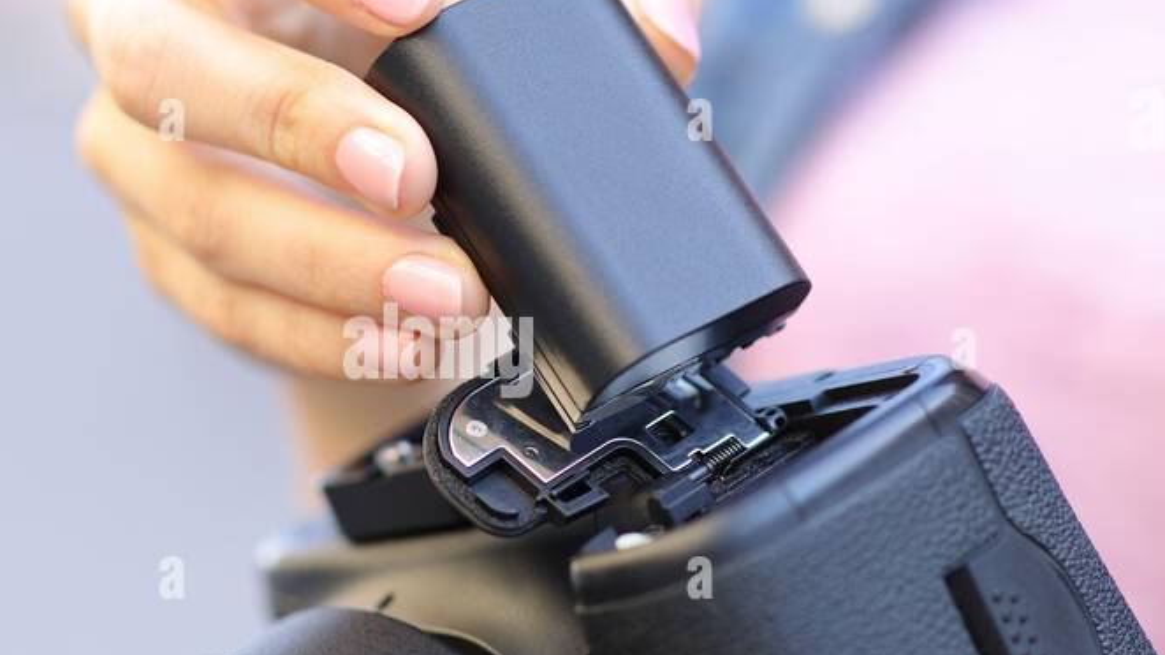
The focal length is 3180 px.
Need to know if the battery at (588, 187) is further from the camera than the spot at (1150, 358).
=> no
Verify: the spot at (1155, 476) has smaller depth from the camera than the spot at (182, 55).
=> no
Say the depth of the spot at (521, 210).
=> 40.7 cm
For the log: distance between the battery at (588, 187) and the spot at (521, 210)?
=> 0.9 cm
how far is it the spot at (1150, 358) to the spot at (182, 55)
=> 17.1 cm
